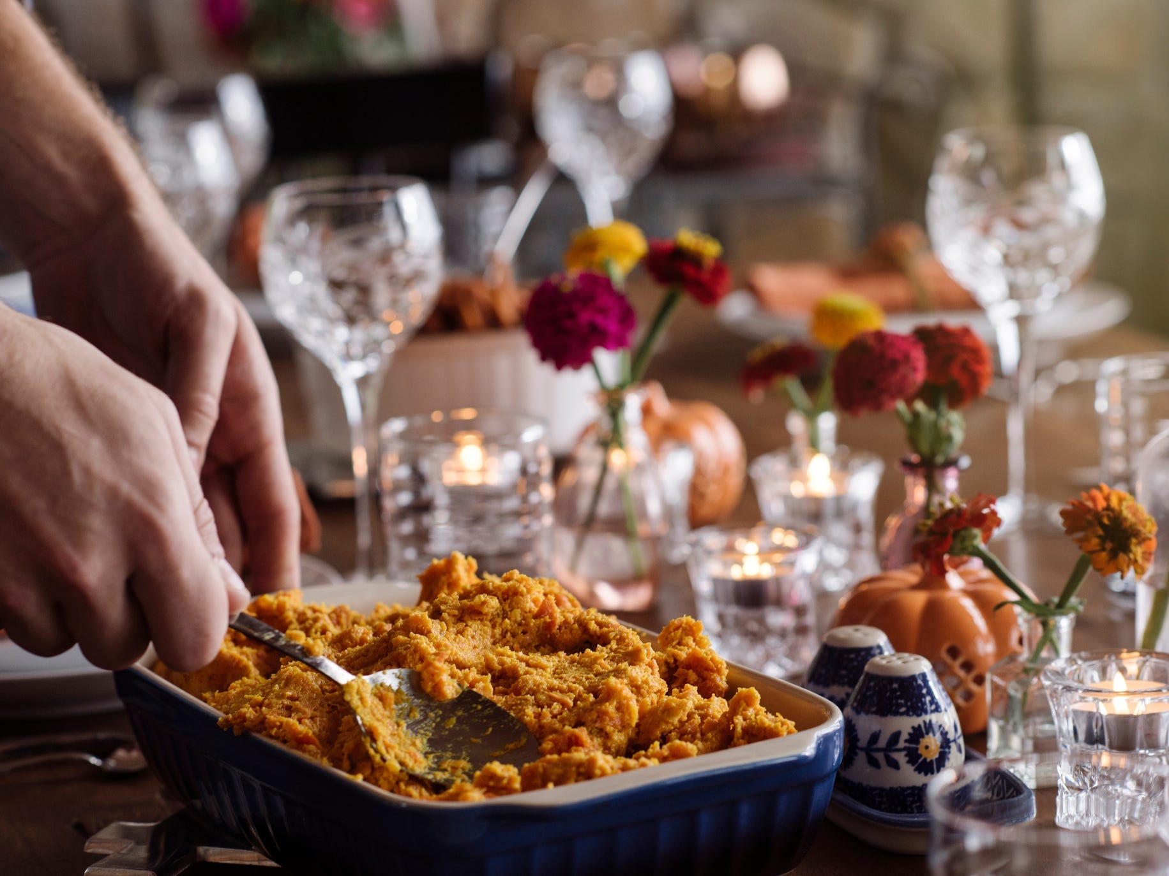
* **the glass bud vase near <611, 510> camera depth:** 95.6 centimetres.
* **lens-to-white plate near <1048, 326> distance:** 131.5 centimetres.
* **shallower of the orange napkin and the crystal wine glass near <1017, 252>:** The crystal wine glass.
